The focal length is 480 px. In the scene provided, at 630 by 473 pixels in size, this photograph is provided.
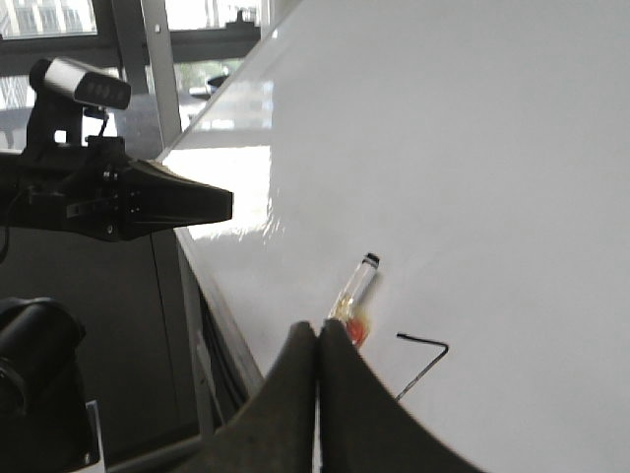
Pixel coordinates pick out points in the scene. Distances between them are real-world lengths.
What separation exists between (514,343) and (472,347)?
0.029m

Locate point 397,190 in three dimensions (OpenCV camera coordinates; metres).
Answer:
(0.075, -0.034, 0.459)

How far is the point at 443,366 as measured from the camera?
337mm

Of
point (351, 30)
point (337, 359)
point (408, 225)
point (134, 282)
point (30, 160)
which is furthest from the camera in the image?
point (134, 282)

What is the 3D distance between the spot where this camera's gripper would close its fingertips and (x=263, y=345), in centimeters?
36.4

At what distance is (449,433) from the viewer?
1.023ft

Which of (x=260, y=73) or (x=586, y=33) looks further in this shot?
(x=260, y=73)

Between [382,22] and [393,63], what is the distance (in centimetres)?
10.5

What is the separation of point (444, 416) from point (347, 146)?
32.2 centimetres

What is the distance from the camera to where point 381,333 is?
38.7cm

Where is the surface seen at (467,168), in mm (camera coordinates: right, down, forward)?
(127, -49, 415)

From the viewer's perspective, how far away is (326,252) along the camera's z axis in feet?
1.575

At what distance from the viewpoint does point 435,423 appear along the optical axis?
1.053 feet

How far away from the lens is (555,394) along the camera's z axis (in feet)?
0.926

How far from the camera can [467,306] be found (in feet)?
1.139

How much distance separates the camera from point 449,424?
0.315 meters

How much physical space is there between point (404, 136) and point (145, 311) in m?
0.927

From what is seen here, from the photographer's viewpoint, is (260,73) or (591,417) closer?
(591,417)

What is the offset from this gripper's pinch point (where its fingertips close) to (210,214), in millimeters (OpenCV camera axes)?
(-75, -40, 212)

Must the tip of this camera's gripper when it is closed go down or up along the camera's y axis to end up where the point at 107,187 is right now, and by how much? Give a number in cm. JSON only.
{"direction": "up", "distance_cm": 5.7}

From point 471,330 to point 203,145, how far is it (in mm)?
617

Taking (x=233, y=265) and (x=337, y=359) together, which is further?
(x=233, y=265)

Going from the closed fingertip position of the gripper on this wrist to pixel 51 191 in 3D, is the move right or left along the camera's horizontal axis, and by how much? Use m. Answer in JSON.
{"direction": "left", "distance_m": 0.158}

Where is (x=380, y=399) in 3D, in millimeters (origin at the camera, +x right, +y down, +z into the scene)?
(10, 28, 78)

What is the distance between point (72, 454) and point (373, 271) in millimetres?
347

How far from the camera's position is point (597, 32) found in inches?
15.75

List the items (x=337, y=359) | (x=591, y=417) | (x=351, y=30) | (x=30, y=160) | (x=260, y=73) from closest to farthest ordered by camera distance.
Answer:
(x=337, y=359) < (x=591, y=417) < (x=30, y=160) < (x=351, y=30) < (x=260, y=73)
